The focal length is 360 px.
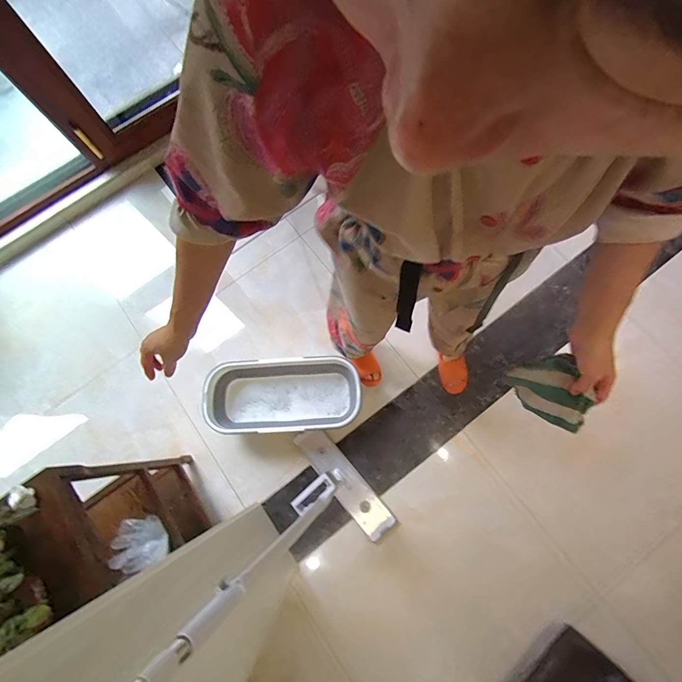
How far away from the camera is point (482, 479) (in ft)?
4.162

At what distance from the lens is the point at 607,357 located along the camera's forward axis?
52.0cm

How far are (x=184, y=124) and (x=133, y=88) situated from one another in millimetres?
1857

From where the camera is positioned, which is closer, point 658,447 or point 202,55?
point 202,55

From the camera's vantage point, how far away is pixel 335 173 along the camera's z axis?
270 millimetres

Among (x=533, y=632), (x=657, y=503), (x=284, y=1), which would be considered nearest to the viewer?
(x=284, y=1)

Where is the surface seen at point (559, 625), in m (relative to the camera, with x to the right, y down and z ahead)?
(0.663, 0.861, 1.097)

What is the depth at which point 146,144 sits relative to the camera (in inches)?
61.88

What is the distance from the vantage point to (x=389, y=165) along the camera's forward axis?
0.891 feet

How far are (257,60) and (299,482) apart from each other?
128.3 cm

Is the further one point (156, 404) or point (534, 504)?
point (156, 404)

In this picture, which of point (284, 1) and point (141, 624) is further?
point (141, 624)

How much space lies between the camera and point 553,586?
3.761ft

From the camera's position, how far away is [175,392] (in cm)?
133.2

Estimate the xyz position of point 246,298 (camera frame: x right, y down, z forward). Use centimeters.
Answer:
(-37.2, -17.0, 143.4)

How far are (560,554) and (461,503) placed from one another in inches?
13.31

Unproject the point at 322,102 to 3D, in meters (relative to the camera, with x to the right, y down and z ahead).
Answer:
(-0.012, -0.150, 0.228)

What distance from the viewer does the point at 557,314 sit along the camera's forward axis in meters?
1.368

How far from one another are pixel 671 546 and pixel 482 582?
2.031ft

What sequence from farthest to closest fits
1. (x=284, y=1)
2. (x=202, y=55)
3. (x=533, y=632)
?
(x=533, y=632) > (x=202, y=55) > (x=284, y=1)

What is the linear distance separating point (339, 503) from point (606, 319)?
3.456 ft

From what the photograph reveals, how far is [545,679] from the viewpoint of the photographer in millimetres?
1030

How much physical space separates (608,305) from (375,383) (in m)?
0.880
